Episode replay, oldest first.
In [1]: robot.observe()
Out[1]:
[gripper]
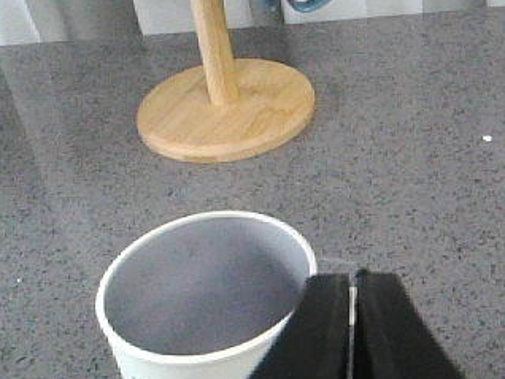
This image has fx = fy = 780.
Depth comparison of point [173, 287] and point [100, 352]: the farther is point [100, 352].
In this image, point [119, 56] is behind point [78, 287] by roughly 23.4 centimeters.
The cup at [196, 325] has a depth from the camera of 36.2 centimeters.
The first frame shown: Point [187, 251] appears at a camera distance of 34.4 centimeters.
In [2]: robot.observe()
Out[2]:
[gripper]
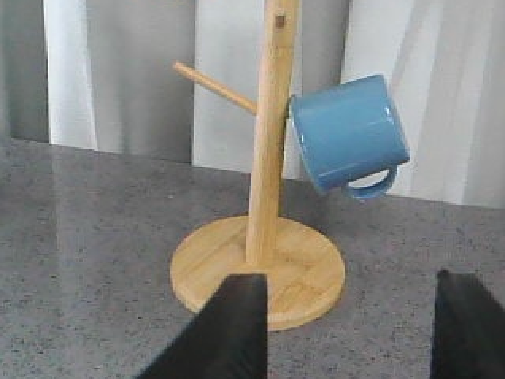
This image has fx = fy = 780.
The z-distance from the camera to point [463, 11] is 62.6 centimeters.
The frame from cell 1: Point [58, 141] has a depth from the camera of 59.5 centimeters.
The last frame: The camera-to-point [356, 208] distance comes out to 70.4 centimeters.
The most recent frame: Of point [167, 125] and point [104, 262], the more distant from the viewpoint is point [167, 125].
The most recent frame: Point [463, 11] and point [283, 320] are 29.1 centimeters apart.
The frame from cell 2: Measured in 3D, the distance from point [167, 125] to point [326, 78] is 16.8 centimeters.
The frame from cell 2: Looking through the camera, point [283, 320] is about 55.7 centimeters away.
